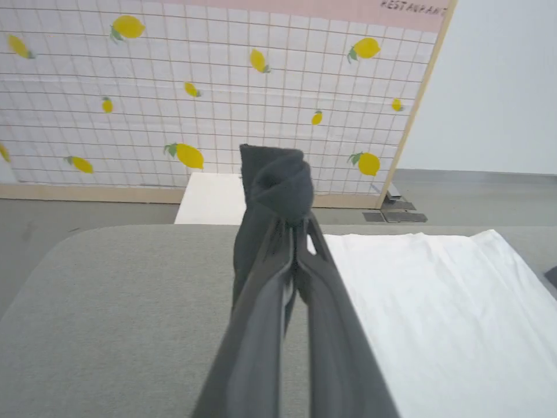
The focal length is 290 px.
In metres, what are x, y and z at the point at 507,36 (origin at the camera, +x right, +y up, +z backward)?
(0.761, 0.573, -0.879)

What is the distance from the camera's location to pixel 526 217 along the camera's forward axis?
1151mm

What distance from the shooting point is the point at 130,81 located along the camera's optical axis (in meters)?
0.757

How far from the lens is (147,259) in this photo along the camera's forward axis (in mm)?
419

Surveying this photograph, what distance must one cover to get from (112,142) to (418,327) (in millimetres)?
933

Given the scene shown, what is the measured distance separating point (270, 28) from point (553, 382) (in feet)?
2.710

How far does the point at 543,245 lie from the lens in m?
0.503

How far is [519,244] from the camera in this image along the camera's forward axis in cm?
50.0

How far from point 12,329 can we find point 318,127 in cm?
80.3

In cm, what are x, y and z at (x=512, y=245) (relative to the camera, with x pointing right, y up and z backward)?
(42.2, -6.7, -49.8)

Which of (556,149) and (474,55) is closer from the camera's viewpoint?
(474,55)

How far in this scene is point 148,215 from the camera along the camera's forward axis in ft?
3.282

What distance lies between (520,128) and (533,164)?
241 millimetres

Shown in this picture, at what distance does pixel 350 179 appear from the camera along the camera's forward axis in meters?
1.009

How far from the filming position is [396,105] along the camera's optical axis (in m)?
0.839

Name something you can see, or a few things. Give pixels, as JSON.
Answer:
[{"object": "cuff", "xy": [278, 180]}]

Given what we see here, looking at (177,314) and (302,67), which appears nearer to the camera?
(177,314)
